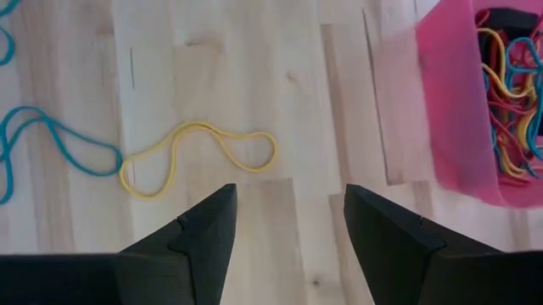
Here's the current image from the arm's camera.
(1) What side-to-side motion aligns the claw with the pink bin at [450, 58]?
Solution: From here, 137 mm right.
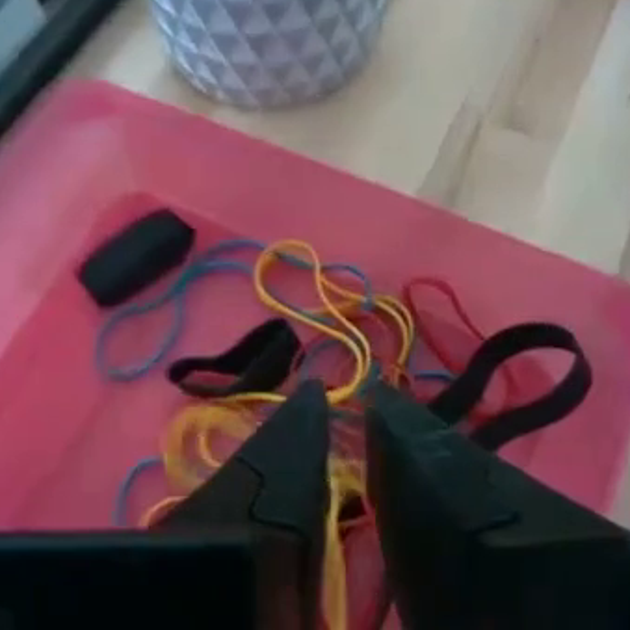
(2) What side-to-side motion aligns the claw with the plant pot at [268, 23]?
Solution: From here, 21 mm left.
